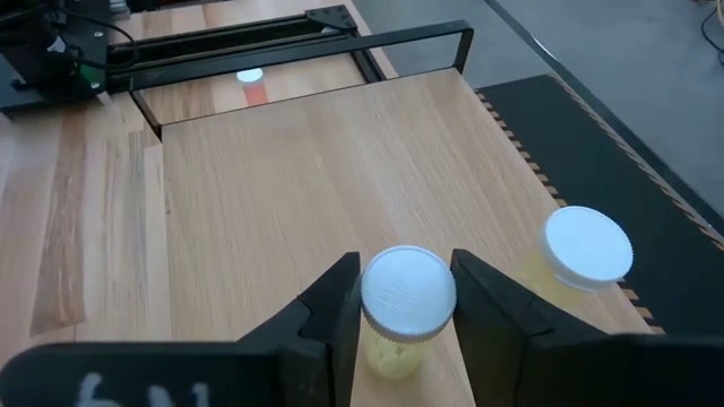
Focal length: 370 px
The white cap at [408, 283] is approximately 1.0 in in width.
The white cap at [408, 283] is at a depth of 3.9 in.
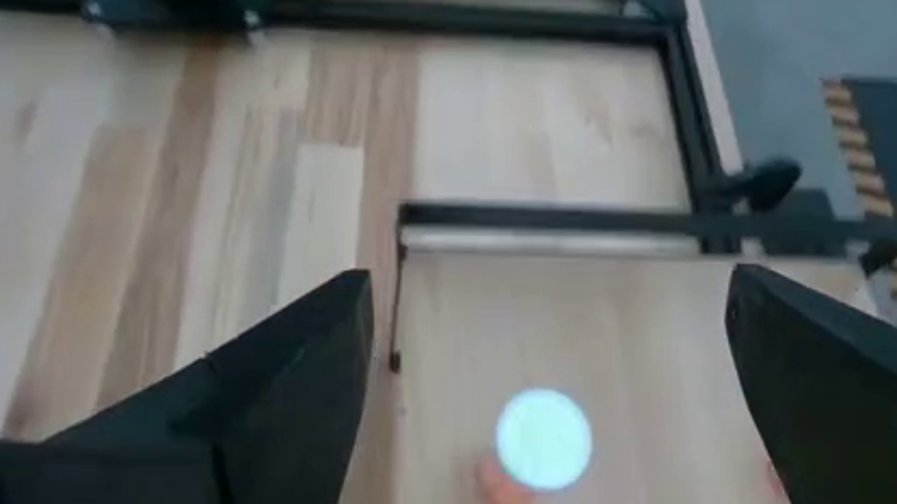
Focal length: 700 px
The white cap is at a depth of 7.5 in.
